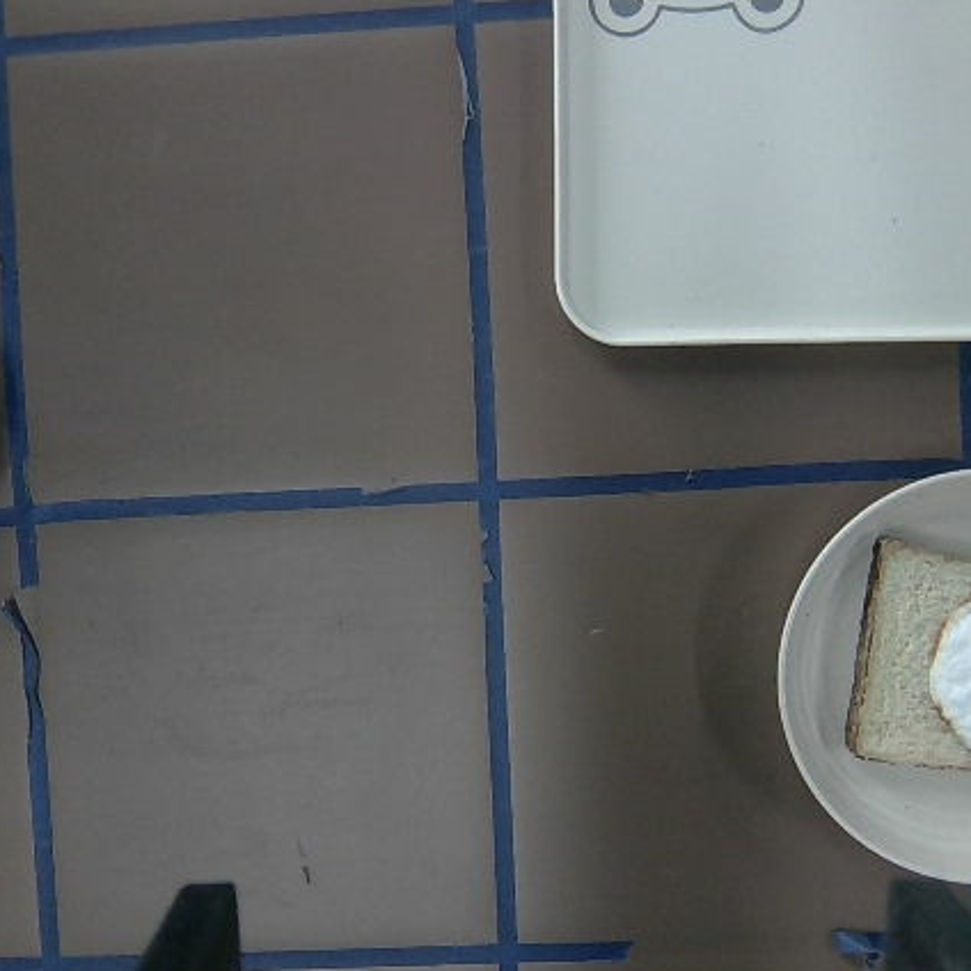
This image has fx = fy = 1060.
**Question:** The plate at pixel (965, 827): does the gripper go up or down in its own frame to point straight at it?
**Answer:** down

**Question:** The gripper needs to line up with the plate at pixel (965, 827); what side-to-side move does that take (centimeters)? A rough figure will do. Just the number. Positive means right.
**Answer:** +23

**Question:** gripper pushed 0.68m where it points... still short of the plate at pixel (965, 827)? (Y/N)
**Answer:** N

